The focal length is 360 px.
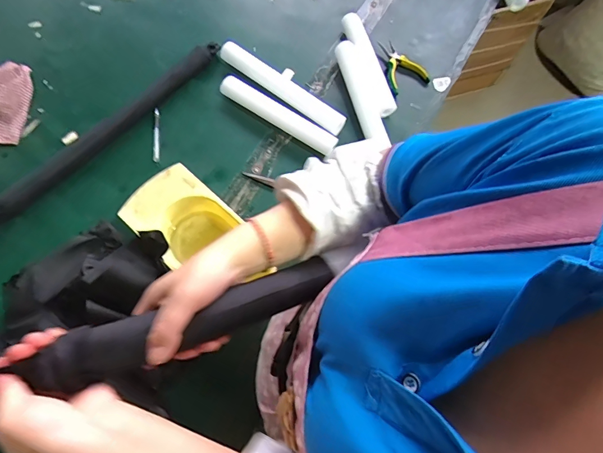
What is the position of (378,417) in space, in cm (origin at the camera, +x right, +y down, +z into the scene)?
(4.8, 12.0, 22.8)

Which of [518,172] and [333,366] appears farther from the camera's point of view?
[333,366]

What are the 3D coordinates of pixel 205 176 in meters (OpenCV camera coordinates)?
(-0.210, -0.110, 0.795)

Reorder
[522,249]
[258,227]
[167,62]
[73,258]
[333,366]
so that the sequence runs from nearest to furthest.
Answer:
[522,249], [333,366], [258,227], [73,258], [167,62]

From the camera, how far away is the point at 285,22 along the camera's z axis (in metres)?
0.954

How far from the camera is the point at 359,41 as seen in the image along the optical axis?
2.912 ft

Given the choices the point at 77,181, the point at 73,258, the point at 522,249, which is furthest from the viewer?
the point at 77,181

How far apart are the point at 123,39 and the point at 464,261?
0.985 metres

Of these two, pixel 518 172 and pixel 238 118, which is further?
pixel 238 118

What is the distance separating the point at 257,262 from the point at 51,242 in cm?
56.1

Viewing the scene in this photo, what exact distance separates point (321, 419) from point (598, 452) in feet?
0.500

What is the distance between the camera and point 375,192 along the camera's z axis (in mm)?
382

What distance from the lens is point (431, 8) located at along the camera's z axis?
100.2 cm

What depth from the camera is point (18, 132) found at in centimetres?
82.1

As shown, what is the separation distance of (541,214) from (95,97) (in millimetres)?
932

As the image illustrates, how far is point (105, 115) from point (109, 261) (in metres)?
0.383

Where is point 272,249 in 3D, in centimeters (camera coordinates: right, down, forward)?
(-3.0, 2.3, 37.2)

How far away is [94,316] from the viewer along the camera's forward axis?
61.6 centimetres

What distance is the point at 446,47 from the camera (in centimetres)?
89.6

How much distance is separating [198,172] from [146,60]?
310 mm

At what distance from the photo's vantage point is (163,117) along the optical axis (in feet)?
2.690

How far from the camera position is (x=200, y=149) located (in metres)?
0.799

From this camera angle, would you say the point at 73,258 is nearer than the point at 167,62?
Yes
